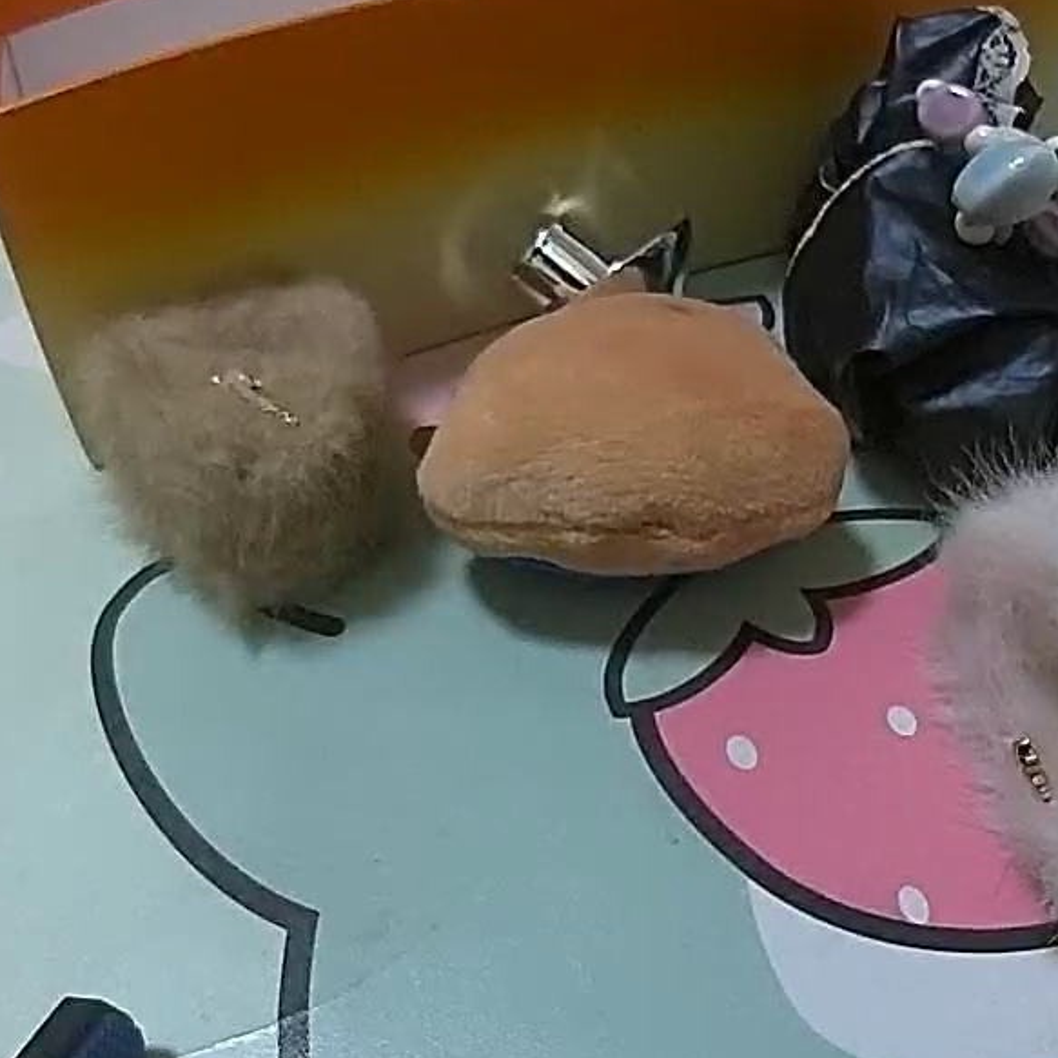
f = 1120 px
Splitting the photo down the middle, which half would be safe to throw away if the part of the orange box @ [356, 71] is needed, left or right?
Right.
Which half of the photo would you search to find the part of the orange box @ [356, 71], left or right?
Left.
